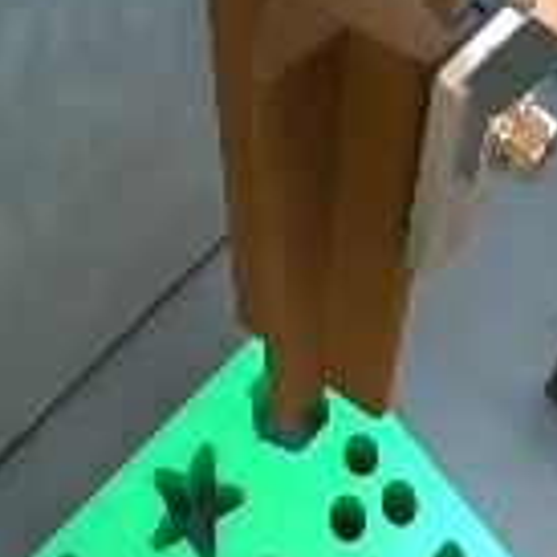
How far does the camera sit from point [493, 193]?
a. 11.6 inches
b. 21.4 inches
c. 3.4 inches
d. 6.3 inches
b
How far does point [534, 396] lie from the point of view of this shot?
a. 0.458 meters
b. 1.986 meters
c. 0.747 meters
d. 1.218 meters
a
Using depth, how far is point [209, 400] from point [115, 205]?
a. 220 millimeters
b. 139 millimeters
b
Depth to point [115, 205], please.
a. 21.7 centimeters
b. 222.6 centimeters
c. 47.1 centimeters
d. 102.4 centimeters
c
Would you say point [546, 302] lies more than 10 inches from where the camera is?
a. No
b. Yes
b
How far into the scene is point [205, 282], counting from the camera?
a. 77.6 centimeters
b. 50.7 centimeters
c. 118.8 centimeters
b
